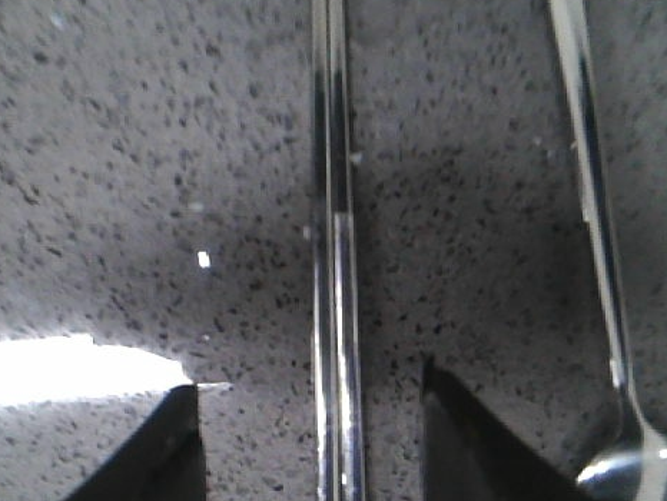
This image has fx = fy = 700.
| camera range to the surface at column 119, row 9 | 17 centimeters |
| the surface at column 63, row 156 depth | 17 centimeters |
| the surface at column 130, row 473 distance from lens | 8 centimeters |
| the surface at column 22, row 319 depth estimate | 17 centimeters |
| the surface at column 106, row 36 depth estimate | 17 centimeters |
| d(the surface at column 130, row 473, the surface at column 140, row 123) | 11 centimeters |
